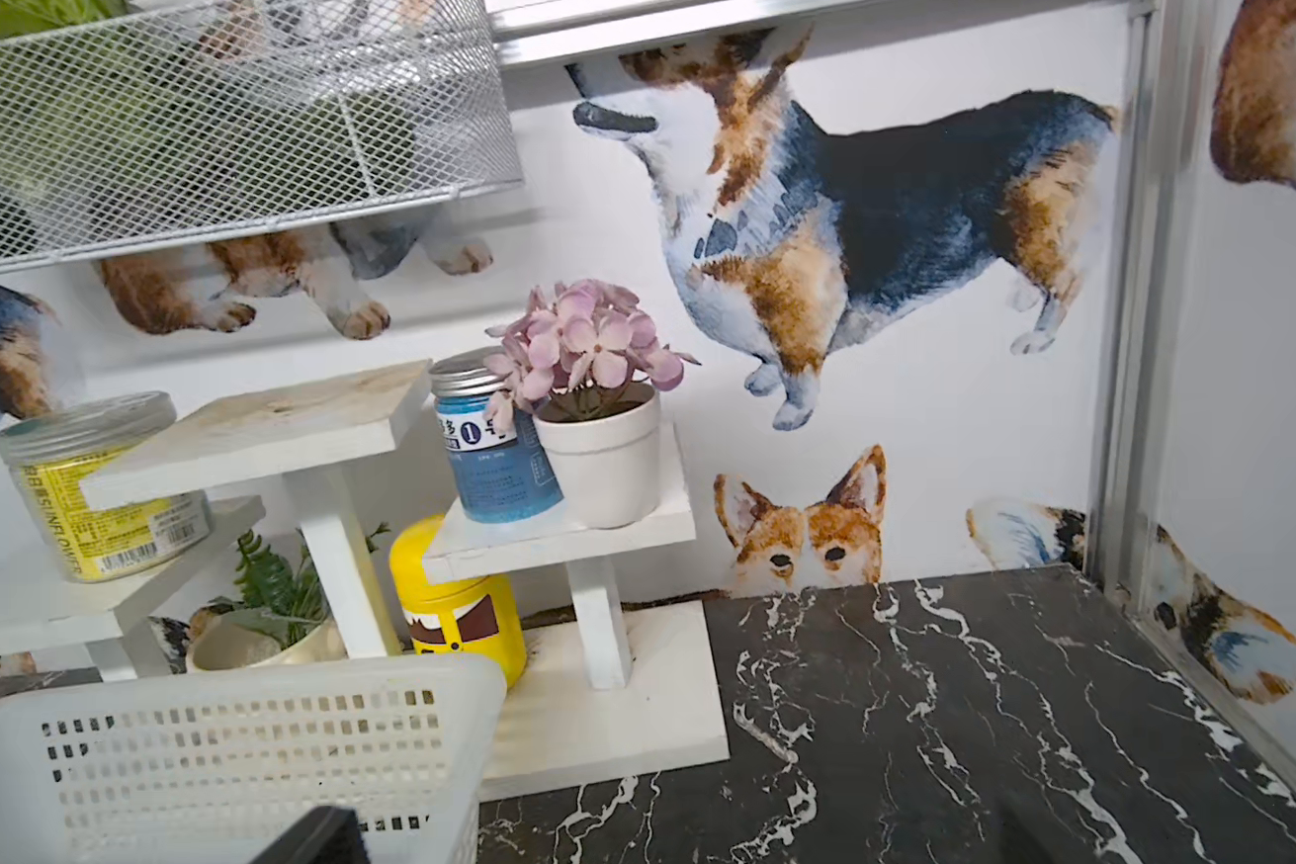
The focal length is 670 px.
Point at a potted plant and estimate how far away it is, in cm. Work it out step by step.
Pixel: (582, 365)
Endpoints: (524, 314), (659, 465)
Span in the image = sqrt((659 - 524)^2 + (465 - 314)^2) = 203 px
Actual span ≈ 10.0 cm
Depth = focal length * actual span / span in the image = 670 * 10.0 / 203 = 33.0 cm
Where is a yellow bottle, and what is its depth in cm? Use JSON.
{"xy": [464, 616], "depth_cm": 44.1}
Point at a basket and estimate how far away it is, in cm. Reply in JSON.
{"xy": [266, 110], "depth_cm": 38.8}
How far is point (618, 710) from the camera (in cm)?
44.7
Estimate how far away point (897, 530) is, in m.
0.583
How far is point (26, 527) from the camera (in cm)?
61.7
